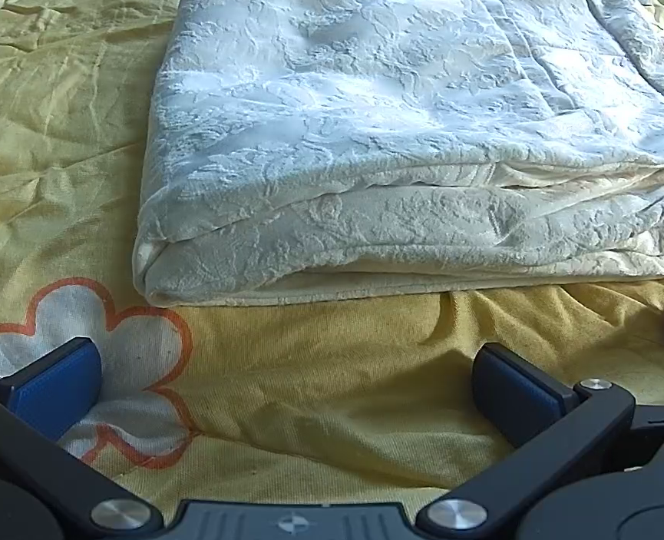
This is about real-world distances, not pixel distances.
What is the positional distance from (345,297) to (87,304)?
0.071 m

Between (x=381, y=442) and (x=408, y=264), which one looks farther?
(x=408, y=264)

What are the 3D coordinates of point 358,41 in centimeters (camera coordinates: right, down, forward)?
(1.2, -9.8, 23.4)

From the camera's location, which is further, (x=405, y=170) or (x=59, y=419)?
(x=405, y=170)

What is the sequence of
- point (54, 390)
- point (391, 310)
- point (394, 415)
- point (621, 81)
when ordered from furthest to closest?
point (621, 81), point (391, 310), point (394, 415), point (54, 390)

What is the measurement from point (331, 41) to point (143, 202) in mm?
125

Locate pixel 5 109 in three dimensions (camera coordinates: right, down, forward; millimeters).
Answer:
(-145, -69, 219)

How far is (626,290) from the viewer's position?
0.548ft

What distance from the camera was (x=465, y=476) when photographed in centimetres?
11.6

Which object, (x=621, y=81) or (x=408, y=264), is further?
(x=621, y=81)

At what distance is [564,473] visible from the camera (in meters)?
0.074

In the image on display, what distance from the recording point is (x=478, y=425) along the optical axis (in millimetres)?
129

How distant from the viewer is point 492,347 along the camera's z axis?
13.4 cm

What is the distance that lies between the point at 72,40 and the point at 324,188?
0.217m

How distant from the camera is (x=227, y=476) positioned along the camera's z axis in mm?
118

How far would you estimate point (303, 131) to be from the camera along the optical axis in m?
0.156

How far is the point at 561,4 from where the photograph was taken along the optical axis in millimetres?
278

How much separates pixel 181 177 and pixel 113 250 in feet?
0.124

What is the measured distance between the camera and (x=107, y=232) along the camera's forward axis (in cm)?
16.9

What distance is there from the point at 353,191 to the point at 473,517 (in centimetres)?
9.2

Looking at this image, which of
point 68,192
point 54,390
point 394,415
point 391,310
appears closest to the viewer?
point 54,390

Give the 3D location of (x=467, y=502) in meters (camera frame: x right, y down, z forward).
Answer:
(0.017, 0.030, 0.068)

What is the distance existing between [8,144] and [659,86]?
0.295 m
